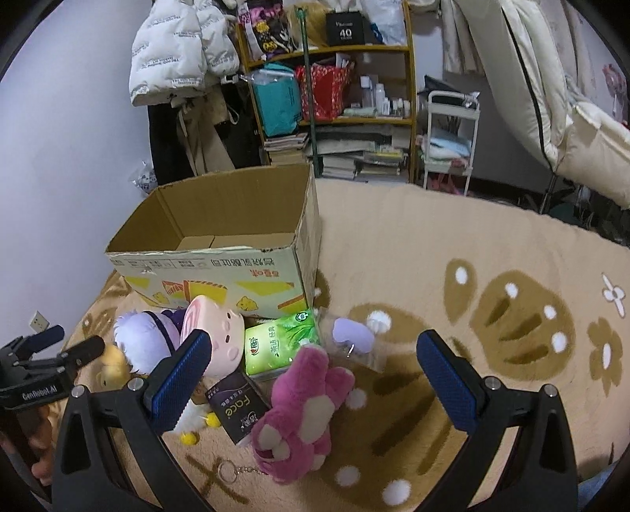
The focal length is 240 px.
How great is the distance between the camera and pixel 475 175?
43.32 inches

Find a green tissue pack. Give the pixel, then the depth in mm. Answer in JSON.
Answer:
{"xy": [282, 343], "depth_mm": 210}

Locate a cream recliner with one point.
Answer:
[551, 87]

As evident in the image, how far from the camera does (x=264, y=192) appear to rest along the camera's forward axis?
0.304m

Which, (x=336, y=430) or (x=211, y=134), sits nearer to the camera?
(x=336, y=430)

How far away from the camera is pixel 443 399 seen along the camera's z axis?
2.85 inches

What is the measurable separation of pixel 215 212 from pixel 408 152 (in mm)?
944

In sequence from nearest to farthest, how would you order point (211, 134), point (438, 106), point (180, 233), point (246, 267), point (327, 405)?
point (327, 405), point (246, 267), point (180, 233), point (438, 106), point (211, 134)

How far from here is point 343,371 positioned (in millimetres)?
195

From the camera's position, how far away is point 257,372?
20.0cm

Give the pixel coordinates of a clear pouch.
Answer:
(352, 339)

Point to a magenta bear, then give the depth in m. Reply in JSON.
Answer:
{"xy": [301, 410], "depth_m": 0.155}

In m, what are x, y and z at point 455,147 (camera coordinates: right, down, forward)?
(0.544, -0.438, 0.741)

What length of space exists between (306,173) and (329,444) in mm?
283

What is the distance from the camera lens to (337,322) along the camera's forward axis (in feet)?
0.725

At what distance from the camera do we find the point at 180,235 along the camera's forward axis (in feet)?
1.223

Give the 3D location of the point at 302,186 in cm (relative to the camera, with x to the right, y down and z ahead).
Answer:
(-1.4, -9.4, 29.2)

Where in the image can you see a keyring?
(232,472)

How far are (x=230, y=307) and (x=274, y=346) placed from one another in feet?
0.251

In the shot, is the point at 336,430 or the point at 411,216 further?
the point at 411,216

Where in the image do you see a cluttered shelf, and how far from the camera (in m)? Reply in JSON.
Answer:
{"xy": [335, 91], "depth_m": 0.804}

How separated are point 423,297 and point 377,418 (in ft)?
0.472

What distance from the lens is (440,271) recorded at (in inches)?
11.00
